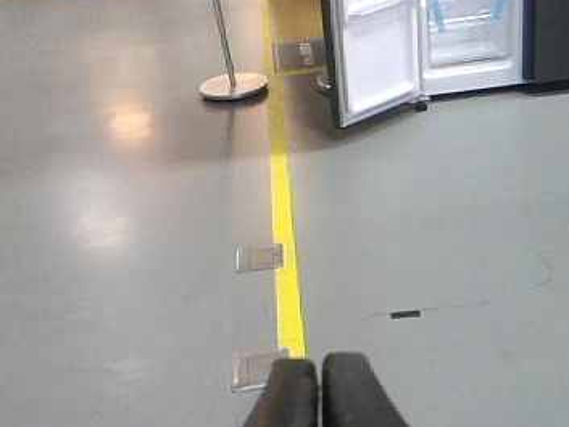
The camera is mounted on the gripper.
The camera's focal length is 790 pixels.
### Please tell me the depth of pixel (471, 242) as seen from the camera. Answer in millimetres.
Around 1856 mm.

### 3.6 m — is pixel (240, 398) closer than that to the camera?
Yes.

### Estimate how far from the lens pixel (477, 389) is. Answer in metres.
1.406 m or so.

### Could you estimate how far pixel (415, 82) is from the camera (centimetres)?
It's about 260.5 cm away.

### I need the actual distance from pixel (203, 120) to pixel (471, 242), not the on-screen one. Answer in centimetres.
Around 130.3 cm, point to point.

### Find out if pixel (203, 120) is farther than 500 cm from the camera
No.

